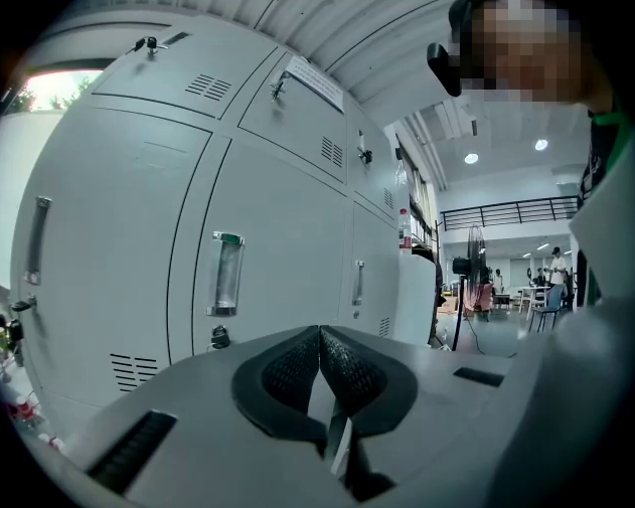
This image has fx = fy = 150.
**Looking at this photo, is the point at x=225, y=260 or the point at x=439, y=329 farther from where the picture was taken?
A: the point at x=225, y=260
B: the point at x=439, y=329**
B

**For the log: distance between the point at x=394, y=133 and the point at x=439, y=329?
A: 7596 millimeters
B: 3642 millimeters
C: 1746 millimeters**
B

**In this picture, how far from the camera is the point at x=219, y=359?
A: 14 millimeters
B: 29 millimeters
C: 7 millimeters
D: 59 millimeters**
D

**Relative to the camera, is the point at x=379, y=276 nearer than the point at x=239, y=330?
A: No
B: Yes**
A

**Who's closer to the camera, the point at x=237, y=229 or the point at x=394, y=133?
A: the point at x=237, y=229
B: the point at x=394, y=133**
A

